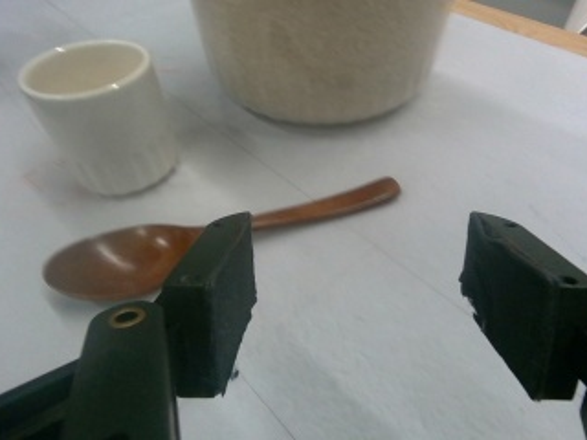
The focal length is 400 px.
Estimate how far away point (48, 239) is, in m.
0.216
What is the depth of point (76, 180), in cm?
24.7
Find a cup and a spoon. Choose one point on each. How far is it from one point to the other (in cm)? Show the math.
Cup: at (105, 143), depth ≈ 20.5 cm
Spoon: at (114, 266), depth ≈ 18.8 cm
Difference in the image plane ≈ 6.3 cm
Depth difference = 20.5 − 18.8 = 1.7 cm
Total distance = √(difference in the image plane² + depth difference²) = √(6.3² + 1.7²) = 6.5 cm
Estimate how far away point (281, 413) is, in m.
0.157
